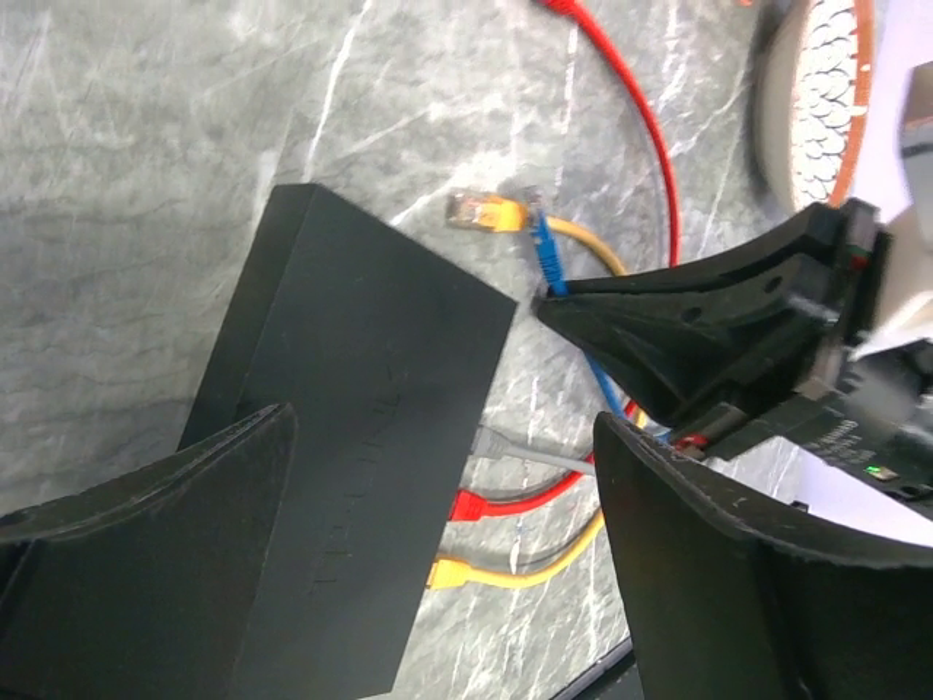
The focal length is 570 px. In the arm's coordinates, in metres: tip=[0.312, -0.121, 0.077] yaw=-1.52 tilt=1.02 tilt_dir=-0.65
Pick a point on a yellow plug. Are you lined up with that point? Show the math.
Yellow plug: pixel (471, 210)
Going straight down, the gripper lands at: (351, 393)
Error right in the image ≈ 0.069 m
Error up in the image ≈ 0.061 m
Image right, in the arm's axes = (cos(yaw), sin(yaw)) = (cos(-1.52), sin(-1.52)) = (0.051, -0.999)
Image up, in the arm's axes = (-sin(yaw), cos(yaw)) = (0.999, 0.051)
Move = error right * image right + error up * image up = 0.069 * (0.051, -0.999) + 0.061 * (0.999, 0.051) = (0.064, -0.066) m
New position = tip + move = (0.312, -0.121) + (0.064, -0.066) = (0.376, -0.187) m
Length of the move = sqrt(0.064^2 + (-0.066)^2) = 0.092 m
Lined up (within 0.02 m)? 0.092 >= 0.02, so no
